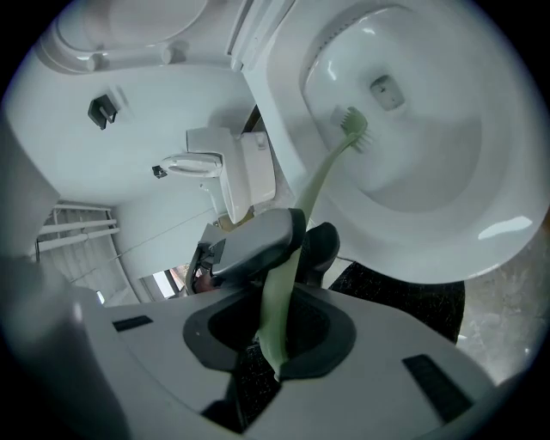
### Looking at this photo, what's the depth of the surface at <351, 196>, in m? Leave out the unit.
0.173

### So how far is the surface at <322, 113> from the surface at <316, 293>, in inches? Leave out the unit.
13.3

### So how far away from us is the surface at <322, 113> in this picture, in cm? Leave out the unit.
23.3

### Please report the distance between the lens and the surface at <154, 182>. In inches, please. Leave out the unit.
71.5

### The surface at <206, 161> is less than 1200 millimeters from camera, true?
Yep

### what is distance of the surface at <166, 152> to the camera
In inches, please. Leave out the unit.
42.9

